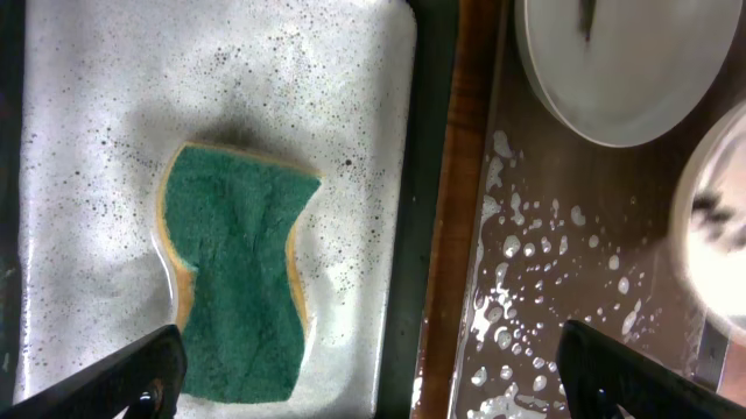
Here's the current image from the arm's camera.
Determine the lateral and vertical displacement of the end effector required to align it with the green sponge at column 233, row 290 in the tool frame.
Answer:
Left by 6.3 cm, down by 3.5 cm
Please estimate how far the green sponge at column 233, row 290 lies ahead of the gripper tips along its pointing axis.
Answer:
Around 6.6 cm
